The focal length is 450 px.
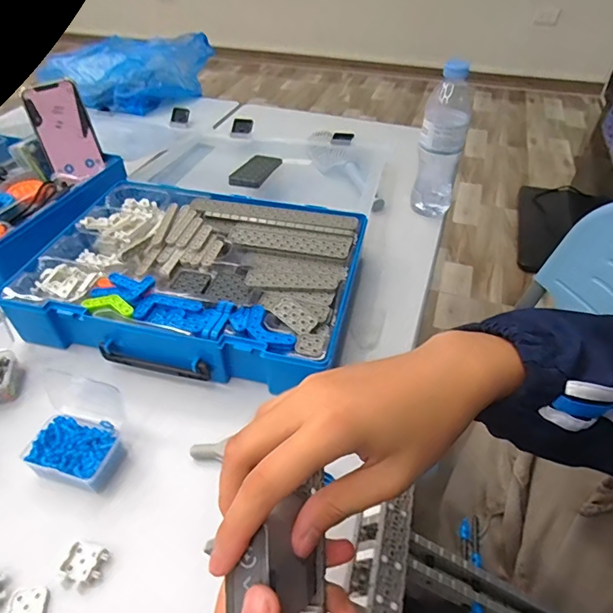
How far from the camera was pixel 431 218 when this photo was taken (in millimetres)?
705

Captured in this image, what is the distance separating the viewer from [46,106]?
2.162 feet

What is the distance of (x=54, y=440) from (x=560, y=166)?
2377 millimetres

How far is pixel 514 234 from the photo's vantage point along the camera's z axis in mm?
1748

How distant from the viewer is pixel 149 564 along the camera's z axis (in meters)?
0.35

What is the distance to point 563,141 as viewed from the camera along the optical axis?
7.347 feet

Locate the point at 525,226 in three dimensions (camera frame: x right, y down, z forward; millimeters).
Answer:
(859, -315, 1767)

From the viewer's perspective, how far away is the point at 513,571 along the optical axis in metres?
0.47

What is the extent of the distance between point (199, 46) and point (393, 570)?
45.19 inches

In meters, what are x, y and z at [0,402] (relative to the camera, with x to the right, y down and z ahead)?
(-0.311, 0.098, 0.457)

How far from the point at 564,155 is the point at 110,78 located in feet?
6.81

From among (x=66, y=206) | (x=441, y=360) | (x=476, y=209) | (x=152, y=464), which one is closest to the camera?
(x=441, y=360)

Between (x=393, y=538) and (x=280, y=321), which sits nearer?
(x=393, y=538)

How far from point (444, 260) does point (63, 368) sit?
1.35 meters

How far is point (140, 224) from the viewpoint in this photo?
57.6 centimetres

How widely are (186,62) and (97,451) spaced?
959 millimetres

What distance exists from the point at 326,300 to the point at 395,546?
24.1 cm

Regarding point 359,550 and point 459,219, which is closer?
point 359,550

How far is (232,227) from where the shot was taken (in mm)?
572

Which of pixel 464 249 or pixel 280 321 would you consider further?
pixel 464 249

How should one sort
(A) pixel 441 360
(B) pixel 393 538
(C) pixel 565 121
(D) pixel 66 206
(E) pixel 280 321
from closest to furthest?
(A) pixel 441 360
(B) pixel 393 538
(E) pixel 280 321
(D) pixel 66 206
(C) pixel 565 121

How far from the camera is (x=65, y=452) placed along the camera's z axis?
0.39 meters

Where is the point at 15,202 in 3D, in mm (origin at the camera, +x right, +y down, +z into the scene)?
(-395, -140, 610)
